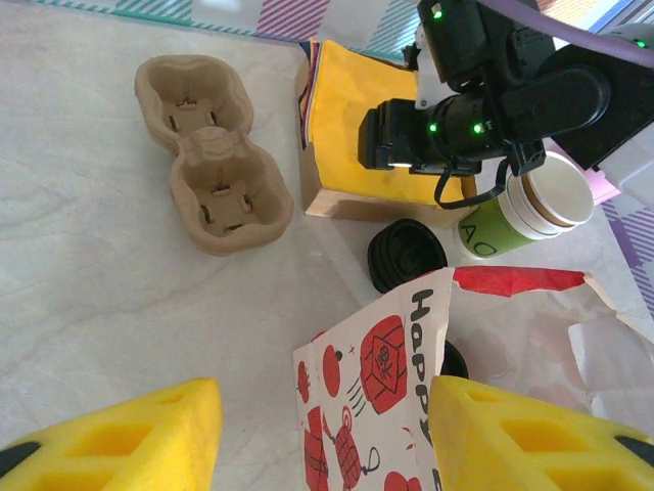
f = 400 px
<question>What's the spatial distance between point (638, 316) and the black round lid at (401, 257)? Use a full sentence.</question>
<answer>In the real scene, point (638, 316) and the black round lid at (401, 257) are separated by 17 in, point to point.</answer>
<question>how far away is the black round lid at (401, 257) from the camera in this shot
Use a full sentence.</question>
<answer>In camera coordinates, the black round lid at (401, 257) has a depth of 18 in.</answer>
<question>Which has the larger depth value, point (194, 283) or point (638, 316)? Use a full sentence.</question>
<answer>Of point (194, 283) and point (638, 316), the more remote from the camera is point (638, 316).</answer>
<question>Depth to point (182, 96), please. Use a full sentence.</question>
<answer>In camera coordinates, point (182, 96) has a depth of 17 in.</answer>
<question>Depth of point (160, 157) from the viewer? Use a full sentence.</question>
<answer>The distance from the camera to point (160, 157) comes out to 17 in.</answer>
